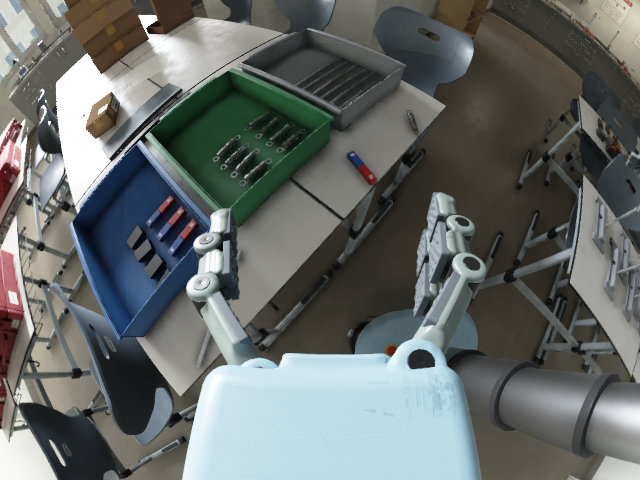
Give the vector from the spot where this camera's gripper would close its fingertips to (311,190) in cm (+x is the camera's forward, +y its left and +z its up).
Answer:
(37.5, 2.4, 9.4)

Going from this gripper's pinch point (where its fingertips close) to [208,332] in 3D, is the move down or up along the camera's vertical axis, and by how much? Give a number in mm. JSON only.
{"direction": "down", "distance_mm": 186}

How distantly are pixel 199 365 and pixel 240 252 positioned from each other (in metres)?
0.241

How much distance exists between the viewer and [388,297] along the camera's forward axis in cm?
111.7

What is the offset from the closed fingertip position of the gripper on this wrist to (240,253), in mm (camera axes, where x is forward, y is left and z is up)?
(325, 161, -37)

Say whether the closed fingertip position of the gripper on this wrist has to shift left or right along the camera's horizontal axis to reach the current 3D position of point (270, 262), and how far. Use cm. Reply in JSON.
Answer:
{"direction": "left", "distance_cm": 10.1}

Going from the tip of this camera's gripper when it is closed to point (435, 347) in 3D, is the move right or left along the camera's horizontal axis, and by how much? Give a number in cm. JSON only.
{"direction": "right", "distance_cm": 2.5}

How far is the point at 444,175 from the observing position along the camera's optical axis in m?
1.322

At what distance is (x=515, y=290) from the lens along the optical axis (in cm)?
109.6

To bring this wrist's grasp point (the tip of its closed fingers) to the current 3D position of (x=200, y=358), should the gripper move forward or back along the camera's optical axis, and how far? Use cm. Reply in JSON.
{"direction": "forward", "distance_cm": 26.0}

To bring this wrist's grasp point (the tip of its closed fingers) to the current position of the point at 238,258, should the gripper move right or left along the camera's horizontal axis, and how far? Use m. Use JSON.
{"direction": "left", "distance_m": 0.164}

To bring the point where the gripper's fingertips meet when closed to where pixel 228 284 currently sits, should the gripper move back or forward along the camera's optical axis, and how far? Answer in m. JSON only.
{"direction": "back", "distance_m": 0.042}

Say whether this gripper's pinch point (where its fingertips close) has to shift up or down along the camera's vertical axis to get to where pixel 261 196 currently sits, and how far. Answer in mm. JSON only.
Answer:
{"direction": "up", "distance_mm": 77}

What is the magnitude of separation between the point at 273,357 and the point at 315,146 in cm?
92.5

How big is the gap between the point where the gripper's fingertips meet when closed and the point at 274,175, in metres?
0.360

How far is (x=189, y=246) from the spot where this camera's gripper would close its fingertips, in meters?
0.441

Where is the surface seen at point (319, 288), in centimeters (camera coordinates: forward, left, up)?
(110.3, 0.2, -21.6)

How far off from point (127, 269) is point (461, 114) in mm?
2085

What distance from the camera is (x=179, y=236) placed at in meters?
0.475

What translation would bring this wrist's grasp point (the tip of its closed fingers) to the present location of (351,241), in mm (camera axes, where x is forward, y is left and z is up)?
(821, -116, -16)
